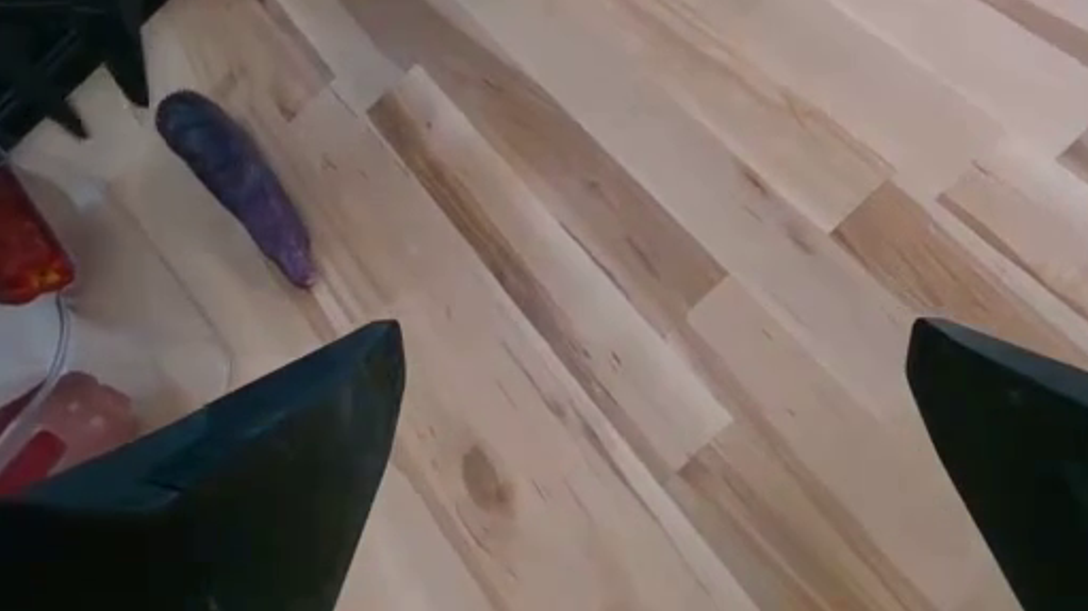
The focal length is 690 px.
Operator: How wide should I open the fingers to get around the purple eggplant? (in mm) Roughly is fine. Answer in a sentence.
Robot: My estimate is 34 millimeters.
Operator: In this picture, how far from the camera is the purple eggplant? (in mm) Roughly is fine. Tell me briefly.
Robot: Roughly 414 millimeters.
